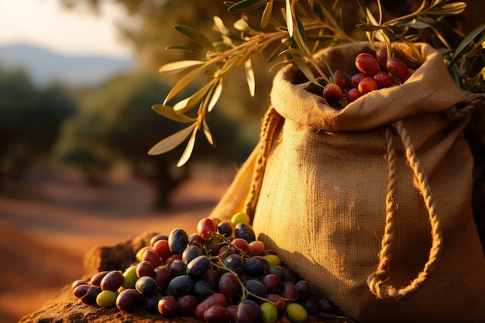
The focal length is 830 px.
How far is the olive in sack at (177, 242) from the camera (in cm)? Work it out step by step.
Endpoints: (178, 228), (178, 254)
Physical span ≈ 2.4 cm
Apparent span = 254 - 228 = 26 px
Distance = focal length · physical span / apparent span = 830 · 2.4 / 26 = 76.6 cm
